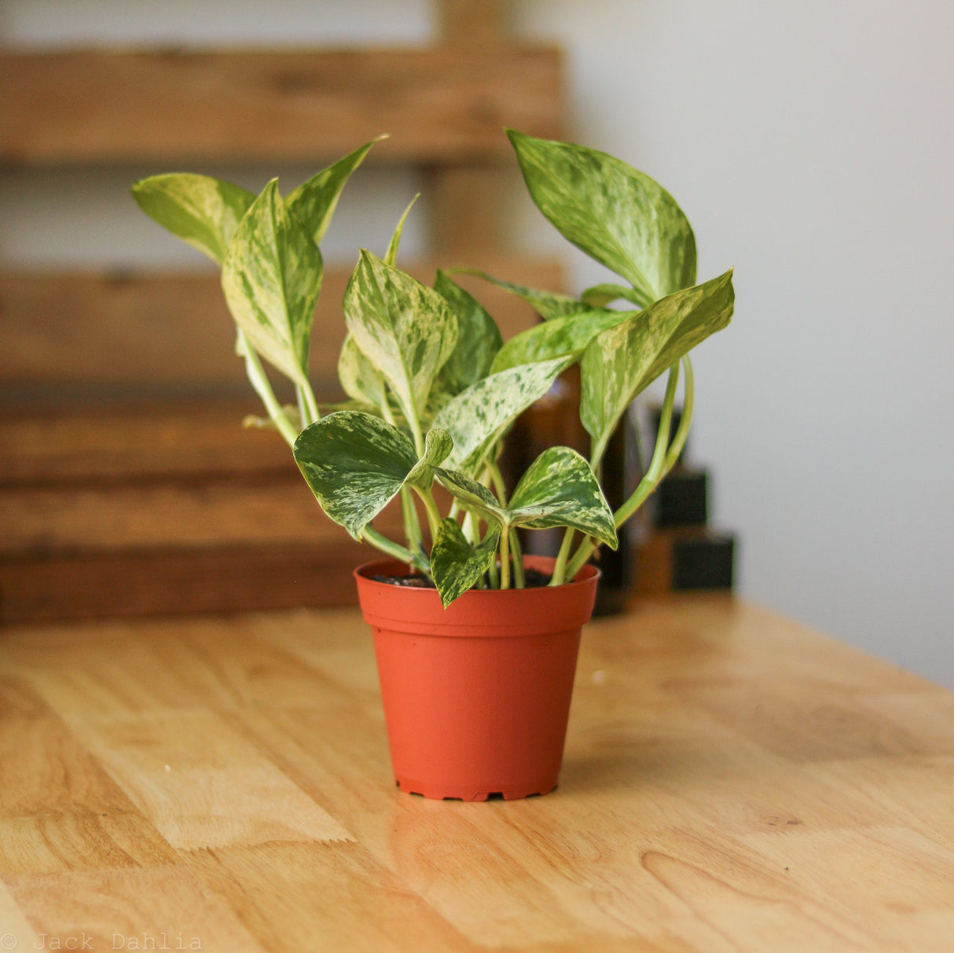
The terracotta plastic pot at (x=475, y=680) measures 8.6 cm across.
The actual distance between the pot rim at (x=499, y=593) and the green and white leaf at (x=274, y=283) is close to 15.6 cm.
The maximum extent of the pot rim at (x=499, y=593) is roughly 10.8 cm.
